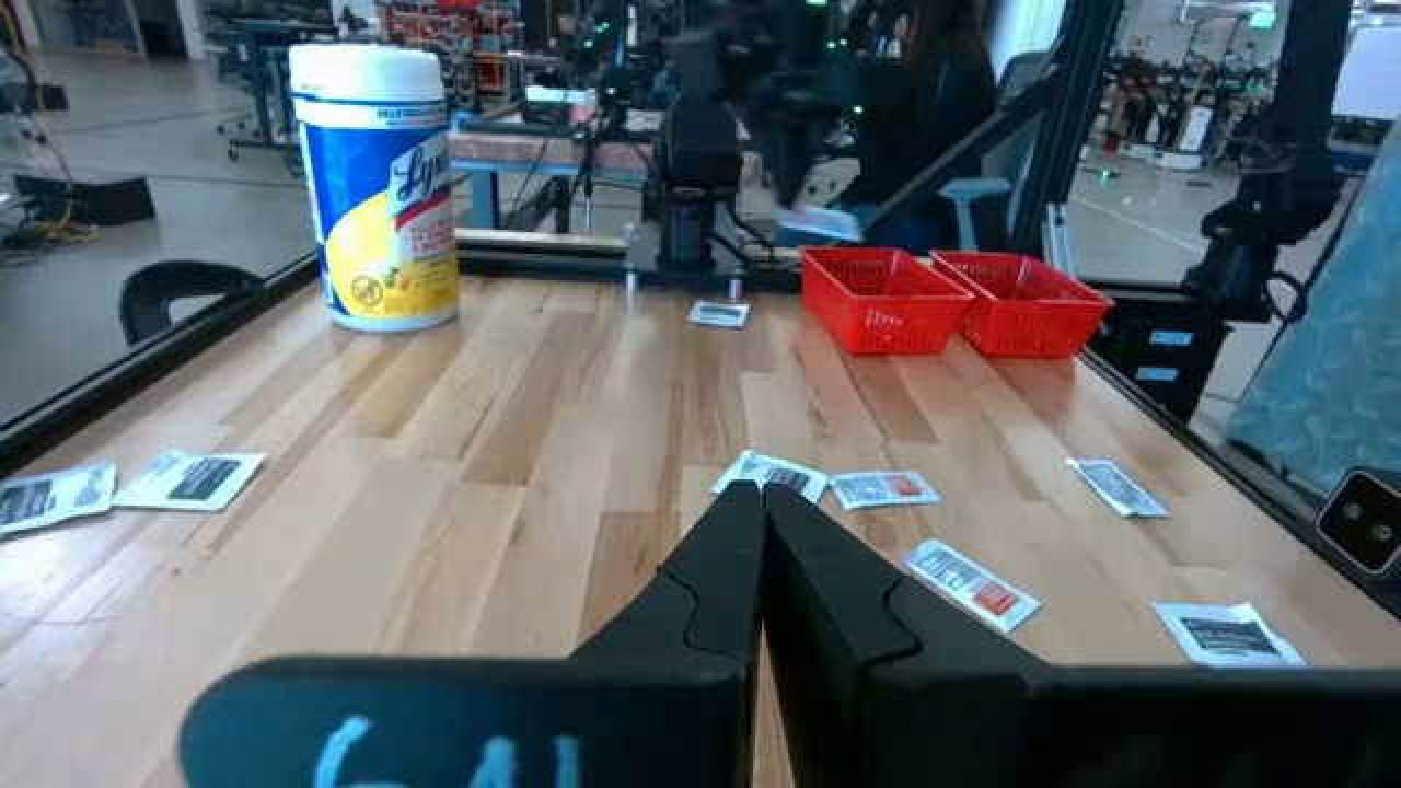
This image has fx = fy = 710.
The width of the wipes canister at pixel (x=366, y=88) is 10.3 centimetres.
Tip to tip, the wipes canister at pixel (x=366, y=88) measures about 21.0 centimetres.
